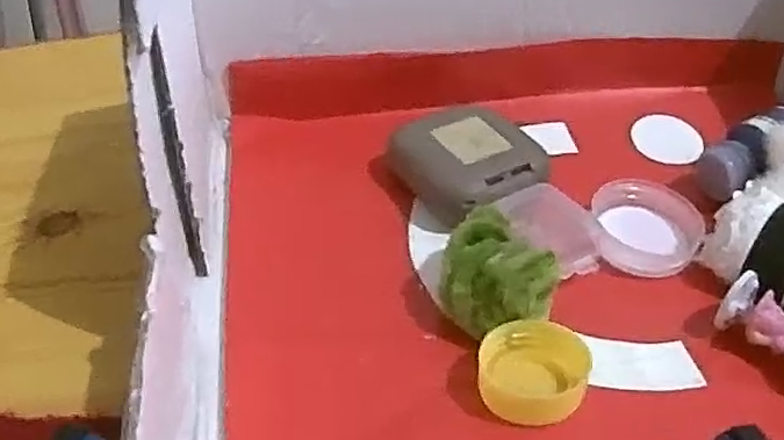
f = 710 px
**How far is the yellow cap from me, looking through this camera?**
18.8 centimetres

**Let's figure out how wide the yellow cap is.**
3.1 centimetres

